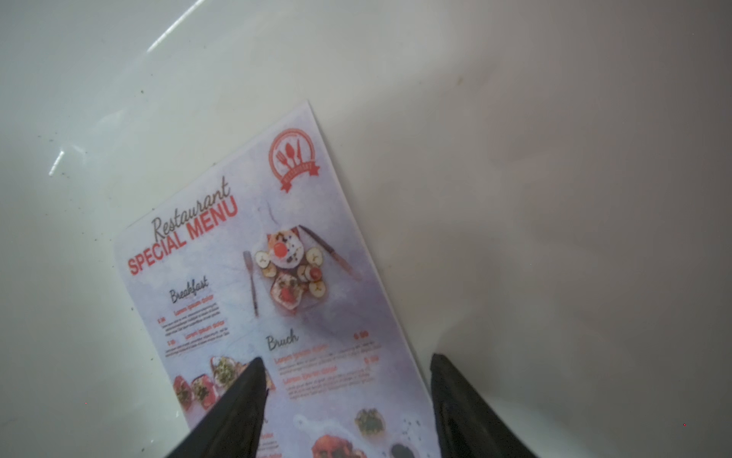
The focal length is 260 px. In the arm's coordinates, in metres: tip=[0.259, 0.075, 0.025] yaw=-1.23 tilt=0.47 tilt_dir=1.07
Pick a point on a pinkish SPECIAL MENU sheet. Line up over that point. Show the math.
Pinkish SPECIAL MENU sheet: pixel (248, 271)
Going straight down, the gripper lands at: (360, 356)
Gap right in the image ~ -0.052 m
Gap up in the image ~ 0.029 m
Image right, in the arm's axes = (cos(yaw), sin(yaw)) = (cos(-1.23), sin(-1.23)) = (0.334, -0.942)
Image up, in the arm's axes = (-sin(yaw), cos(yaw)) = (0.942, 0.334)
Move = gap right * image right + gap up * image up = -0.052 * (0.334, -0.942) + 0.029 * (0.942, 0.334) = (0.010, 0.059) m
New position = tip + move = (0.259, 0.075) + (0.010, 0.059) = (0.269, 0.134) m
Length of the move = sqrt(0.010**2 + 0.059**2) = 0.060 m
Lined up already (within 0.02 m)? 0.060 >= 0.02, so no
